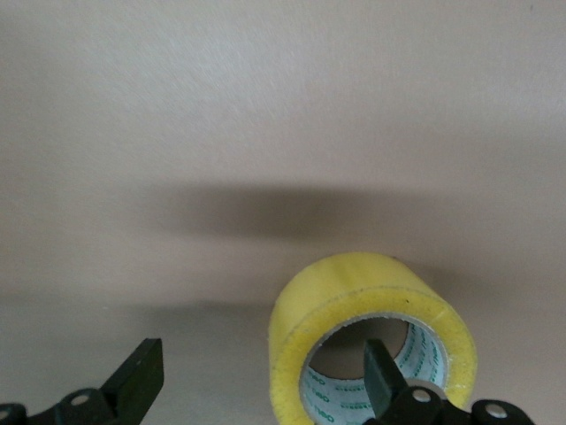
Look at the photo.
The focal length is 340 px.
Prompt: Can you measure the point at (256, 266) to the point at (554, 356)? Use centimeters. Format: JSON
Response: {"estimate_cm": 21}

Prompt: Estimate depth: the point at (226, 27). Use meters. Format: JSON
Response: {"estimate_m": 0.17}

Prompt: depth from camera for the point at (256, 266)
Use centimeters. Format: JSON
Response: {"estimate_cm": 20}

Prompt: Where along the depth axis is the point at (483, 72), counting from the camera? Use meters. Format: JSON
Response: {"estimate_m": 0.19}

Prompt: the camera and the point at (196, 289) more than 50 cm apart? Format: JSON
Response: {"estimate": false}

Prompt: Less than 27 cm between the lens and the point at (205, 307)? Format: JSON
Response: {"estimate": true}

